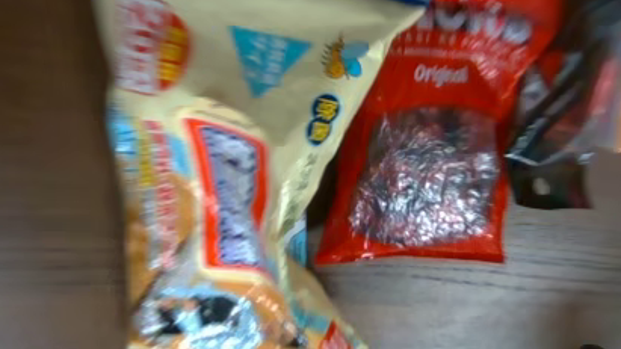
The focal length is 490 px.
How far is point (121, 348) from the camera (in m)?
0.29
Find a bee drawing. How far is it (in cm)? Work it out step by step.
Position in the image: (340, 58)
Edge pixels: (326, 53), (360, 64)
Apparent span = √((360 - 326)² + (64 - 53)²) = 36 px
Physical span ≈ 1.5 cm
Depth = focal length · physical span / apparent span = 490 · 1.5 / 36 = 20.4 cm
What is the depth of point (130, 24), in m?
0.20
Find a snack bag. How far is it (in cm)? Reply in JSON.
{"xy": [247, 33], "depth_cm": 19.5}
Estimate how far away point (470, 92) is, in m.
0.24
